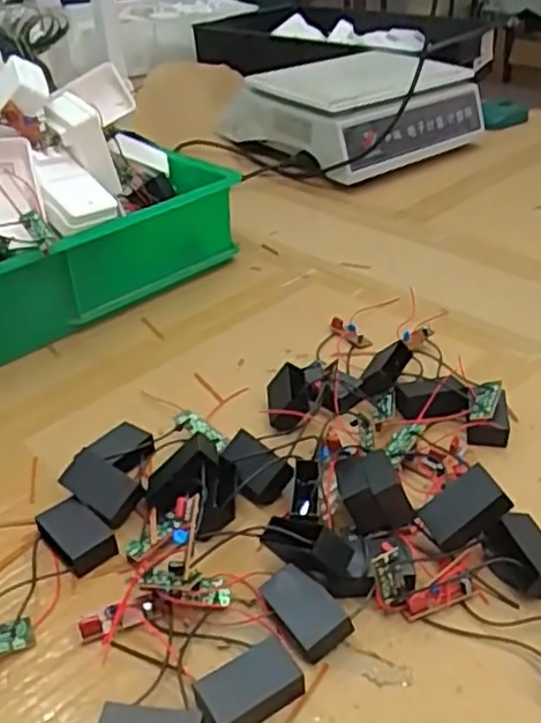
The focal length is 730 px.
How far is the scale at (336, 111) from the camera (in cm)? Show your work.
Edges: (222, 136), (478, 84)
Physical size ≈ 38.0 cm
Size in the image = √((478 − 222)² + (136 − 84)²) = 261 px
Distance = focal length × physical size ÷ size in the image = 730 × 38.0 ÷ 261 = 106.3 cm
